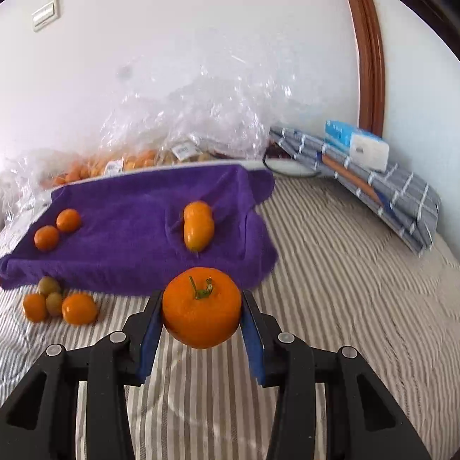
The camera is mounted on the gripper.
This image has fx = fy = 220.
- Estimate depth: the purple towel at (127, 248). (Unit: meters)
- I'd say 0.251 m.
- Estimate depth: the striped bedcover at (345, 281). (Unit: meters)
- I'd say 0.180 m.
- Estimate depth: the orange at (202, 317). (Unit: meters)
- I'd say 0.095 m.
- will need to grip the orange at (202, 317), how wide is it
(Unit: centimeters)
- roughly 3.8 cm
